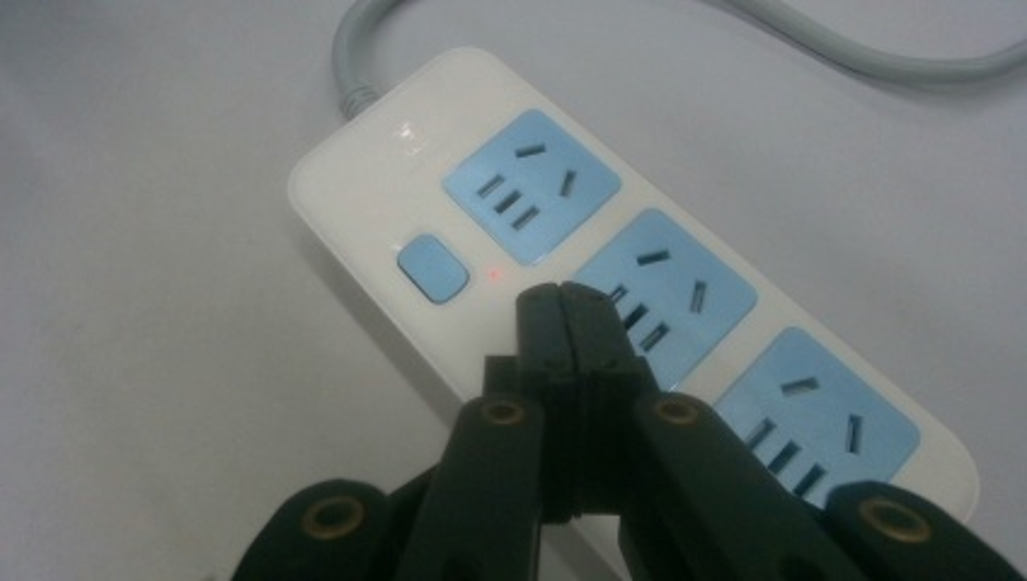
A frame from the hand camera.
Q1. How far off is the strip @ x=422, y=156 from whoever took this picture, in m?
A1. 0.138 m, roughly.

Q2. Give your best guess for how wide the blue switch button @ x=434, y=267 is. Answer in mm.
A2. Around 12 mm across.

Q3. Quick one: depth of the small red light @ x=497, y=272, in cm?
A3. I'd estimate 12.5 cm.

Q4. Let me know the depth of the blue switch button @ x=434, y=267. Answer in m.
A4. That's 0.127 m.

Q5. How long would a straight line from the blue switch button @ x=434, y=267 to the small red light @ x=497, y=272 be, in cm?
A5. I'd say 1.5 cm.

